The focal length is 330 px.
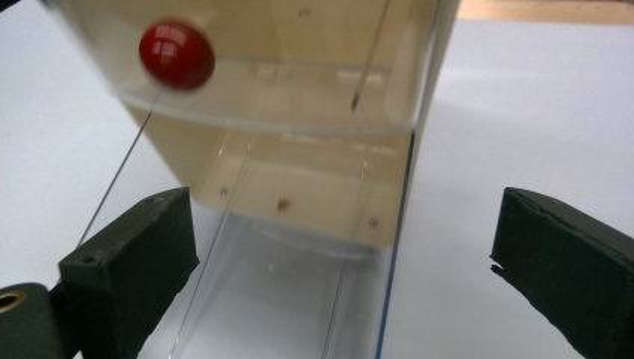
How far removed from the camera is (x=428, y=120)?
25.1 centimetres

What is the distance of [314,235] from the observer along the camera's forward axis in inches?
8.01

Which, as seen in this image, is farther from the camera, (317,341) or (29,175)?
(29,175)

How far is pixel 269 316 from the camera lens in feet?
0.58

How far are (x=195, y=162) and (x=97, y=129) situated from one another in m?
0.14

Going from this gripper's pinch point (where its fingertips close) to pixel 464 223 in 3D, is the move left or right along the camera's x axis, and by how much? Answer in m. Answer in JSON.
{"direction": "right", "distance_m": 0.081}

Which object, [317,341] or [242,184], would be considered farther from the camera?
[242,184]

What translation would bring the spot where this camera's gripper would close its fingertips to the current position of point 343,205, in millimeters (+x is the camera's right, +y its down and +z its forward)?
(9, 8, 96)

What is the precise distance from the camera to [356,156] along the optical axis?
0.762 feet

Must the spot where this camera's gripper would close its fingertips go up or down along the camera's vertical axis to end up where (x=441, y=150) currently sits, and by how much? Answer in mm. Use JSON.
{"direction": "up", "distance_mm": 30}

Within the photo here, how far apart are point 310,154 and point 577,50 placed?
255 mm

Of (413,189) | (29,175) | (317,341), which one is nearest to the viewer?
(317,341)

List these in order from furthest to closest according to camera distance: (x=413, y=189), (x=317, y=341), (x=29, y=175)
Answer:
(x=29, y=175) > (x=413, y=189) > (x=317, y=341)

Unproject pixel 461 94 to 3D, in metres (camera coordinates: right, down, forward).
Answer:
(0.119, -0.070, 0.264)

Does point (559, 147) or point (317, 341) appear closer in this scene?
point (317, 341)

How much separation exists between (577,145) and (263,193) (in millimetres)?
217

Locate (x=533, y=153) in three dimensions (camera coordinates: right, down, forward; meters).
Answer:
(0.149, -0.019, 0.221)

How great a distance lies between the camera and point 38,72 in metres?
0.37

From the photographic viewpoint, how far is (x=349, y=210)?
8.09 inches

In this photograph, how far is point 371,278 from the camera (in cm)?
18.4

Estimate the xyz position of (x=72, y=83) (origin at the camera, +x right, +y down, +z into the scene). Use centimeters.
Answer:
(-26.1, -10.4, 34.5)

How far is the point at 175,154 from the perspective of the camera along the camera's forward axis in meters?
0.20

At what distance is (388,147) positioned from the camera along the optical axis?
0.766 feet

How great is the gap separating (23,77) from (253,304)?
0.39 metres

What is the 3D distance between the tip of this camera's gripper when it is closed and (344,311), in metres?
0.09

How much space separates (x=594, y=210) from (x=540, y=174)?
0.114ft

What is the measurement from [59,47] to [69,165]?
22.3cm
